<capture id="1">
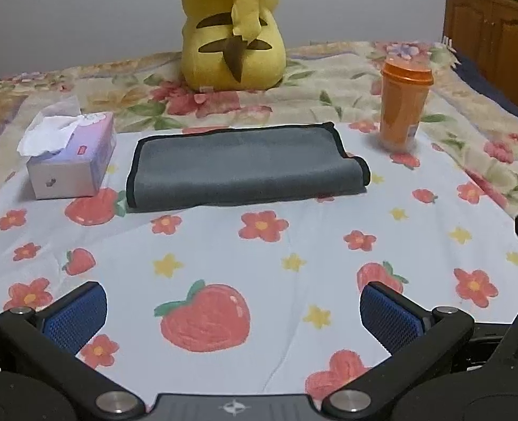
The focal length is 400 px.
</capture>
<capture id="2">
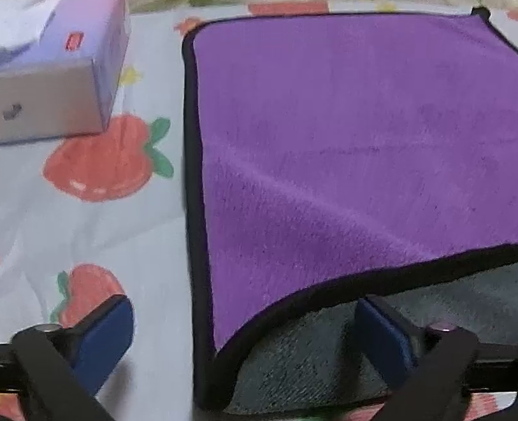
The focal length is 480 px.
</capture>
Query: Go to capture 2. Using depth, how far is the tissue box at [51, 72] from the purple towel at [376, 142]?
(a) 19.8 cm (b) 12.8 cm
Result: a
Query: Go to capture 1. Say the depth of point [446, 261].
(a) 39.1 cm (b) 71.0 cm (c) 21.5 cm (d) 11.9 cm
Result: a
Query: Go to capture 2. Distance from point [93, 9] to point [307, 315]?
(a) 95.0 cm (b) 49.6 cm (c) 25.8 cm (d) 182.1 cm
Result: c
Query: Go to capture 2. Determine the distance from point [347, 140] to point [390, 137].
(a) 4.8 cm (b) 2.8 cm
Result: b
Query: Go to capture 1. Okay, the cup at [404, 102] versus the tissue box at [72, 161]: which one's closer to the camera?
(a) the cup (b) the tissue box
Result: b
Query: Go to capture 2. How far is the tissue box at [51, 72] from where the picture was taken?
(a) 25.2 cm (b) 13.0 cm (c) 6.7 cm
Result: a
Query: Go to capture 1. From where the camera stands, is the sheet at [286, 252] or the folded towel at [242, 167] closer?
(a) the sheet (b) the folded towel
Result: a
